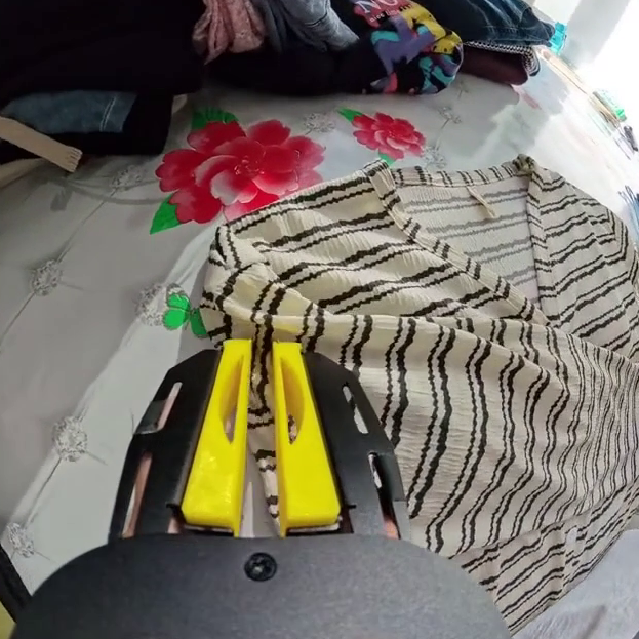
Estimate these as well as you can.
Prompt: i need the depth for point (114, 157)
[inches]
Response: 8.7

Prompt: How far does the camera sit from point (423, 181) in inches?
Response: 10.1

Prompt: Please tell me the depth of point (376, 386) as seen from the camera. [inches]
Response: 7.3

